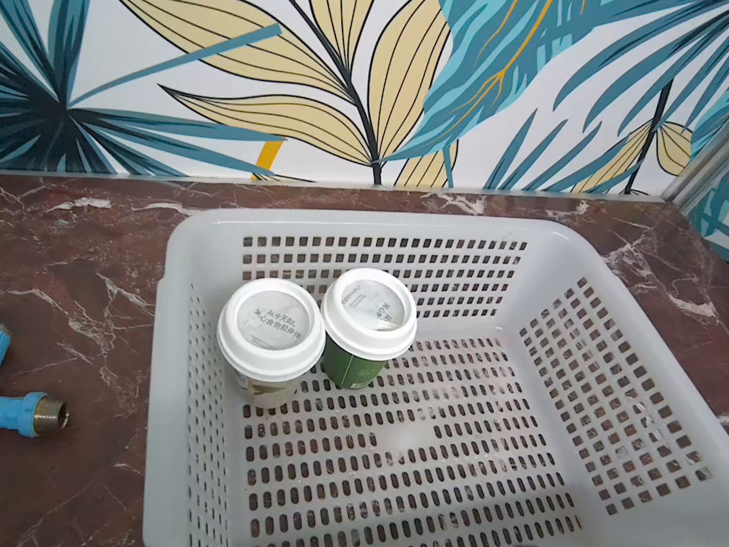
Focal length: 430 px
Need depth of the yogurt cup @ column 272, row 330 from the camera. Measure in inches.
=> Roughly 11.7 in.
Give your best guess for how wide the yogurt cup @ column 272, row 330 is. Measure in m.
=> 0.067 m
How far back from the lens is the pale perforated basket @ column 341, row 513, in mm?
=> Depth: 303 mm.
